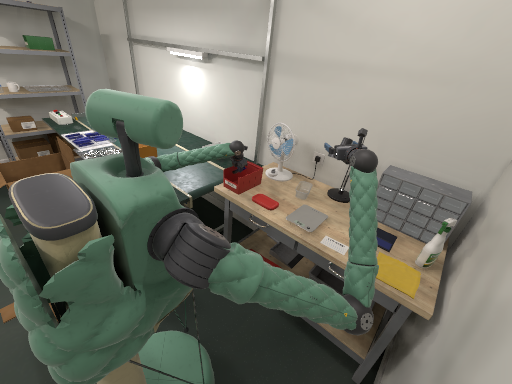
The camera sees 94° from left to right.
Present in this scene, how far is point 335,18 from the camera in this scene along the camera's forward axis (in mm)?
1386

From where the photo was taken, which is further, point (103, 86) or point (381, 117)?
point (103, 86)

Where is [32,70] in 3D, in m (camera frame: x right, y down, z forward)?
(-2.741, -1.490, 2.942)

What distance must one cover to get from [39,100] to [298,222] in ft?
12.353

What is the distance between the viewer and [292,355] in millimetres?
1514

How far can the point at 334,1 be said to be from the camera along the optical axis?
53.60 inches

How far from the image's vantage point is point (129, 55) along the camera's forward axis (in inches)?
117.38

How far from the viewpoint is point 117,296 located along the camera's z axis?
545 mm

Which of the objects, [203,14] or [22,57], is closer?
[203,14]

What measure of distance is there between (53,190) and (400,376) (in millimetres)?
1452

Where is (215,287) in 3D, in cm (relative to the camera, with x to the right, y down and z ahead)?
(-9.5, 22.3, 56.0)

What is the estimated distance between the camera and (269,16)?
160.0 centimetres

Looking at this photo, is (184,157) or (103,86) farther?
(103,86)

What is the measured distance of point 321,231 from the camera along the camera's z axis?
4.265 ft

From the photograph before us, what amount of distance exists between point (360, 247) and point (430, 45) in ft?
3.602

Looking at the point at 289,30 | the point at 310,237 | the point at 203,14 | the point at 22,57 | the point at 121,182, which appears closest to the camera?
the point at 121,182

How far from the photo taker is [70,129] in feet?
7.889

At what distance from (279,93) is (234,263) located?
1.539m

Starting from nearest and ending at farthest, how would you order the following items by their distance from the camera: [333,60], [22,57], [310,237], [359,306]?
[359,306] → [310,237] → [333,60] → [22,57]

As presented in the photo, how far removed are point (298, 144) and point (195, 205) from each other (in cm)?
149.9

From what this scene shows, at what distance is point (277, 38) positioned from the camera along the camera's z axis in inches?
65.16

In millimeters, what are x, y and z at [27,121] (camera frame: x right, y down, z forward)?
(-2671, -824, 2804)

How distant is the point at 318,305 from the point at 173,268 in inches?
16.01
